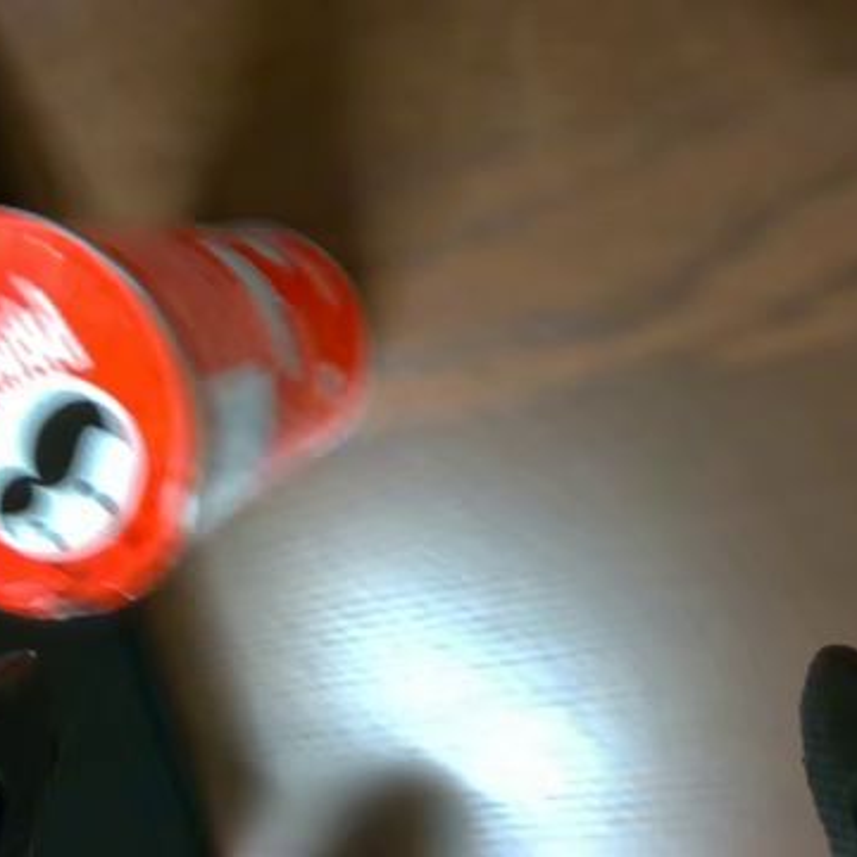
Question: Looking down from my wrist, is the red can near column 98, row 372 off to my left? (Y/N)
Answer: Y

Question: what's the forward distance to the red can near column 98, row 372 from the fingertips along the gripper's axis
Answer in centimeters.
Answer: 4.8 cm.

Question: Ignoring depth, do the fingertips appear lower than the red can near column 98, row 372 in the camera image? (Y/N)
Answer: Y.

